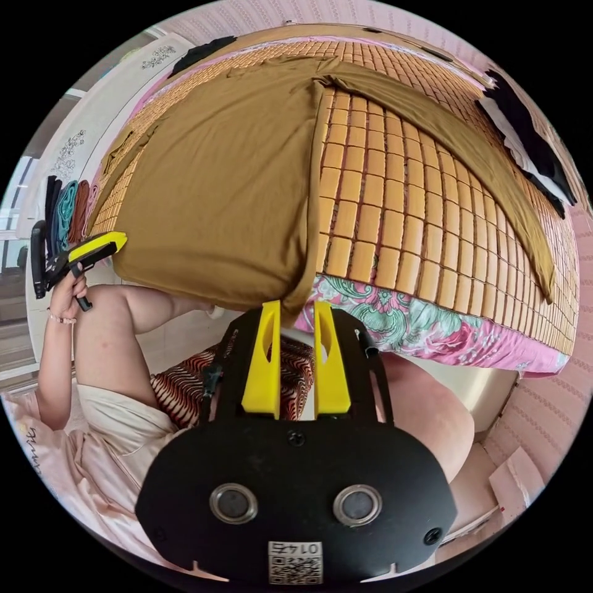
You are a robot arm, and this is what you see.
Question: Need to know the nearer one: the surface at x=329, y=297 or the surface at x=333, y=426.
Answer: The surface at x=333, y=426.

Question: Estimate the true distance between the surface at x=333, y=426 and the surface at x=329, y=297.
Answer: 19.1 centimeters.

